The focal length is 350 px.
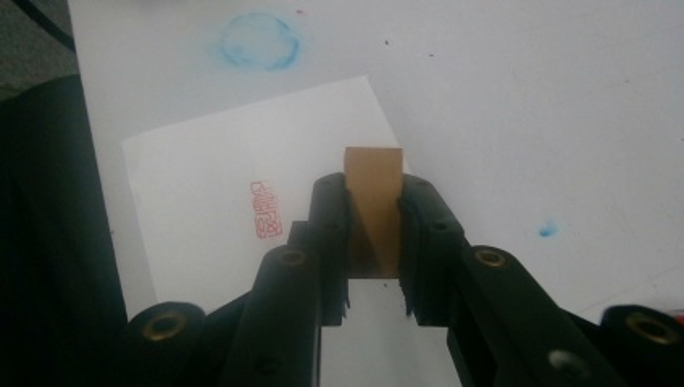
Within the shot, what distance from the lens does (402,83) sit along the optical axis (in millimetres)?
223

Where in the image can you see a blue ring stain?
[260,41]

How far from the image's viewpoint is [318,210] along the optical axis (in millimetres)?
88

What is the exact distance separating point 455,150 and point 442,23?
98 mm

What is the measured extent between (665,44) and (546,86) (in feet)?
0.373

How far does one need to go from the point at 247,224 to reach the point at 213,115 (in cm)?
6.8

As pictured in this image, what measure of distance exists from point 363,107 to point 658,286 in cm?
20.0

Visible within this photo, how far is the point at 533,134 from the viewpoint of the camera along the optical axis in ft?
0.731

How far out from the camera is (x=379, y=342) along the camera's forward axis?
0.174 m

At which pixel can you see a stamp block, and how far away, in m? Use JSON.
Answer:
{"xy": [373, 207], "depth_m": 0.099}

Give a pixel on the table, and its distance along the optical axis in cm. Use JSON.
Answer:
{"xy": [525, 97], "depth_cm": 23.1}

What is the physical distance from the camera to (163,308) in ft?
0.204

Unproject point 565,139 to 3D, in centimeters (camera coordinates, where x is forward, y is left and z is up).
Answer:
(22.5, -14.4, 3.5)

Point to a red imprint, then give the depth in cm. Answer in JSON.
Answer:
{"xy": [263, 212], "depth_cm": 18.7}

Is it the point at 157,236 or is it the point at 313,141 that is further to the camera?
the point at 313,141

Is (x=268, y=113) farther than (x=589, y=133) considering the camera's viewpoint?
No

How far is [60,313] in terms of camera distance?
0.551ft

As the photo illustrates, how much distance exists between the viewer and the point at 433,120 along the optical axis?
0.713 feet

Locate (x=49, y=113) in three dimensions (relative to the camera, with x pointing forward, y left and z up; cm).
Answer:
(23.4, 19.7, 5.4)

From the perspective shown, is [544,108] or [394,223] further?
[544,108]

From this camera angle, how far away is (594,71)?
0.245 meters
